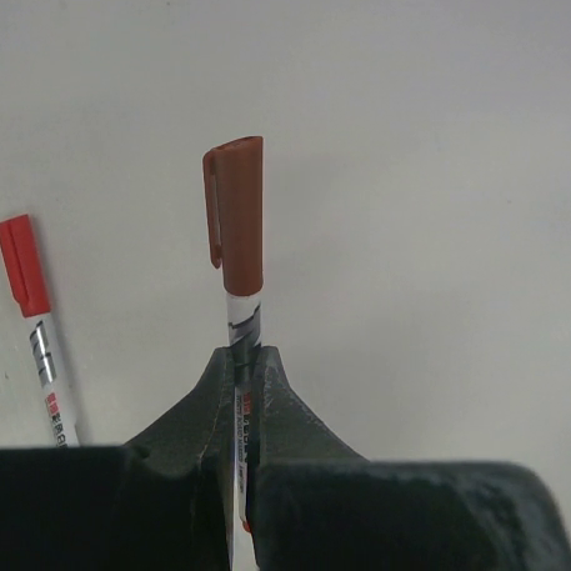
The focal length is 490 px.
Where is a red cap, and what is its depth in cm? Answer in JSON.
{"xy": [15, 233], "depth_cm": 19.0}
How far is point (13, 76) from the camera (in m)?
0.200
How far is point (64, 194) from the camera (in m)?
0.206
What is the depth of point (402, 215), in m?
0.271
